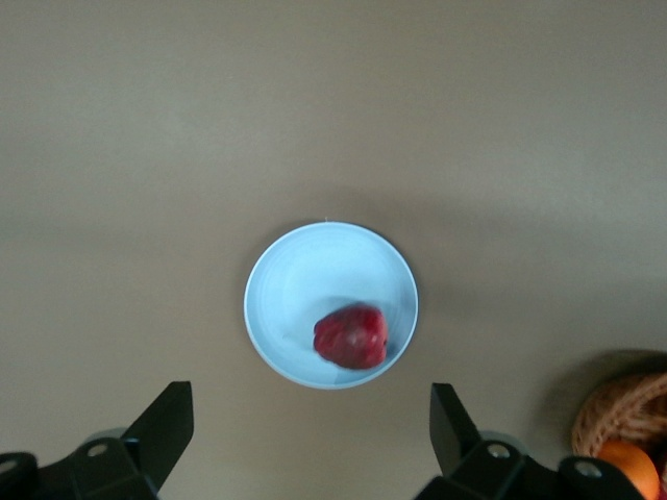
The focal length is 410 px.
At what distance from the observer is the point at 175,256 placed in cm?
47.1

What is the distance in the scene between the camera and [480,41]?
1.417ft

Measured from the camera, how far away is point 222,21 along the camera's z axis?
421mm

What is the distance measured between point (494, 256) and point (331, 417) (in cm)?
28.6

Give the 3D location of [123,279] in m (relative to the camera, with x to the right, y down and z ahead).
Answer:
(-0.252, 0.030, 0.475)

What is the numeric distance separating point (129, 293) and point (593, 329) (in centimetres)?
57.2

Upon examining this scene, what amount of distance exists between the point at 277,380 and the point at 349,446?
132 mm

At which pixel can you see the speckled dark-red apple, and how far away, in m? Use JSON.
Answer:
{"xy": [350, 334], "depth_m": 0.434}

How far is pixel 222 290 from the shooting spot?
48.1 centimetres

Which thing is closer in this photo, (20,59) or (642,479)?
(20,59)

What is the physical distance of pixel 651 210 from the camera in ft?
1.556

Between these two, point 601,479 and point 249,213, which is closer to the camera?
point 601,479

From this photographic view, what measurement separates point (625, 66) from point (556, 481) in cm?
50.6

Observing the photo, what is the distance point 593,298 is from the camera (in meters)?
0.495

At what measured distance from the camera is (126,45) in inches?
16.67

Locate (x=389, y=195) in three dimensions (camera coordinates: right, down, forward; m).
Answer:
(0.060, -0.068, 0.463)

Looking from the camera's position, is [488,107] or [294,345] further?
[294,345]

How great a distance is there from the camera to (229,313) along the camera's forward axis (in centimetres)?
48.7

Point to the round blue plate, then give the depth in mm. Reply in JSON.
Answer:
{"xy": [292, 282], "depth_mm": 476}
